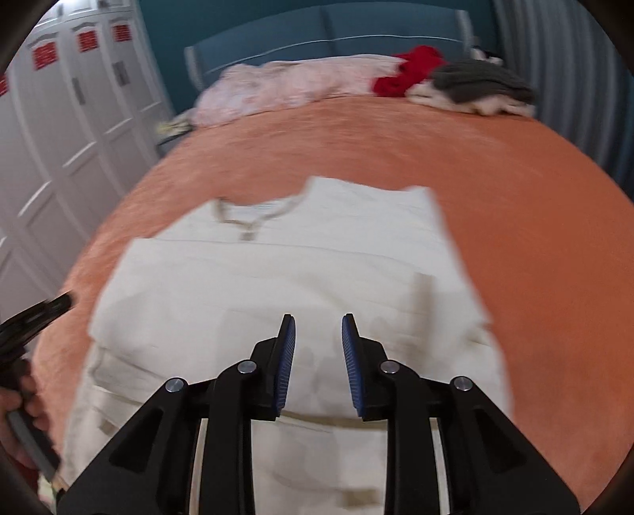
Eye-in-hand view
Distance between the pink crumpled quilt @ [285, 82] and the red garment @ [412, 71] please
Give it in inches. 24.0 in
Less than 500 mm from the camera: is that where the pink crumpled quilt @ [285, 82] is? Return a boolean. false
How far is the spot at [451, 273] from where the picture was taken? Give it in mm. 207 mm
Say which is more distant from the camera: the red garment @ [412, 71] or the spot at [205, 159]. the red garment @ [412, 71]
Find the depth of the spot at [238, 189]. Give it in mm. 480 mm
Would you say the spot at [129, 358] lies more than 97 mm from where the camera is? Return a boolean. true
